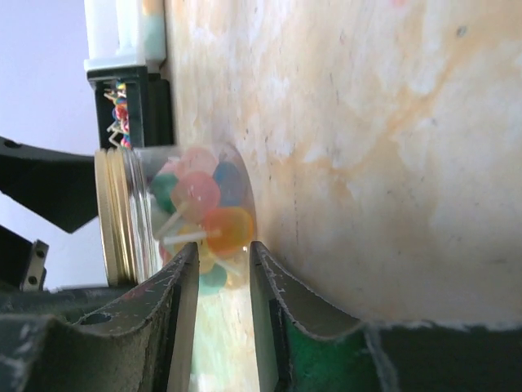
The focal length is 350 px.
Q1. Judging by the image, how wide do you think the gold lid is? Answer in a sentence.
A1. The gold lid is approximately 1.3 cm in width.

Q2. Next, the distance between the gold lid seen at 110,171 and the jar seen at 174,195. Answer in a sentence.
A2. Measured in 3D, the distance from the gold lid seen at 110,171 to the jar seen at 174,195 is 3.0 cm.

Q3. How long is the gold lid? Answer in a sentence.
A3. Judging from the image, the gold lid is about 5.8 cm long.

Q4. I want to know how far the jar seen at 174,195 is from the camera. Answer in a sentence.
A4. Relative to the camera, the jar seen at 174,195 sits at a depth of 15.4 cm.

Q5. How far off is the gold lid from whoever took this picture? Answer in a sentence.
A5. The distance from the camera to the gold lid is 15.3 cm.

